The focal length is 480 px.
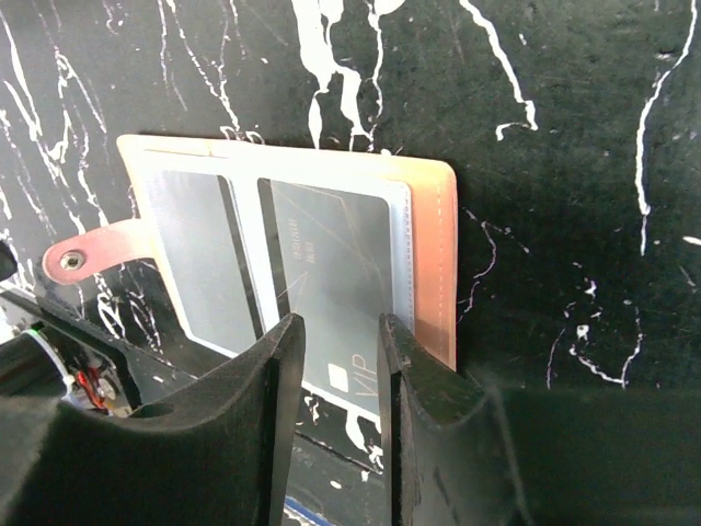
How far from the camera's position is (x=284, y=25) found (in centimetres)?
14.0

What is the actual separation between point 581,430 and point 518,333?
113 mm

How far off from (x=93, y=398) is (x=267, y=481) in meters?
0.364

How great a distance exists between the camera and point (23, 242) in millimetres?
354

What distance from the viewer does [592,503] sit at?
0.029m

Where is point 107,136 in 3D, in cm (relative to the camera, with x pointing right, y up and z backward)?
(-11.3, 5.9, -22.2)

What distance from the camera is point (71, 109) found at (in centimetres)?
23.1

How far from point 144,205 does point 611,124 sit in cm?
19.2

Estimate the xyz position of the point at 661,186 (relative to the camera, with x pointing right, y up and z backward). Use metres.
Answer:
(0.068, 0.017, -0.101)

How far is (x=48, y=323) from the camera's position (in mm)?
387

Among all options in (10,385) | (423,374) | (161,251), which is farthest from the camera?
(10,385)

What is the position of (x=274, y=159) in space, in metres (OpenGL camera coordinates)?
(-0.026, 0.035, -0.162)

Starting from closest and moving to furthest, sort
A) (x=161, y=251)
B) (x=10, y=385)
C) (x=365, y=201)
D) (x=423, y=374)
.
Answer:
(x=423, y=374)
(x=365, y=201)
(x=161, y=251)
(x=10, y=385)

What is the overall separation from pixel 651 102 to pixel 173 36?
0.500ft

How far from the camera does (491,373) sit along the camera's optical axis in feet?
0.494

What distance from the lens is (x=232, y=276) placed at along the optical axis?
204 mm

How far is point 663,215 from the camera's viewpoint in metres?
0.103

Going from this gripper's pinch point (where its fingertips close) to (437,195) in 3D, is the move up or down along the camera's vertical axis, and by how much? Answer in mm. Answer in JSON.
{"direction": "up", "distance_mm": 38}

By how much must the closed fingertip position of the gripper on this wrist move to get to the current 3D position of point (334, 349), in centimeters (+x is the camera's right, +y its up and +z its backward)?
(-0.2, -1.4, -3.4)

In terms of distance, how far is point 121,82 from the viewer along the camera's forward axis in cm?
19.9

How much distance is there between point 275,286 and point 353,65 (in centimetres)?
9.0

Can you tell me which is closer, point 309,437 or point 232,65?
point 232,65

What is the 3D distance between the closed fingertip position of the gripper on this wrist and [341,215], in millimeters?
34

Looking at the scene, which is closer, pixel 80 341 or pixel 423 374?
pixel 423 374

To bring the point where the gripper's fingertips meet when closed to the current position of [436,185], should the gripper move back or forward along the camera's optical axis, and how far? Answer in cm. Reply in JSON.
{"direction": "back", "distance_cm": 2.0}

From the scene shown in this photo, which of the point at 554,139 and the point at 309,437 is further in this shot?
the point at 309,437

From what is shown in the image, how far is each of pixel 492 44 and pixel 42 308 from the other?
0.426m
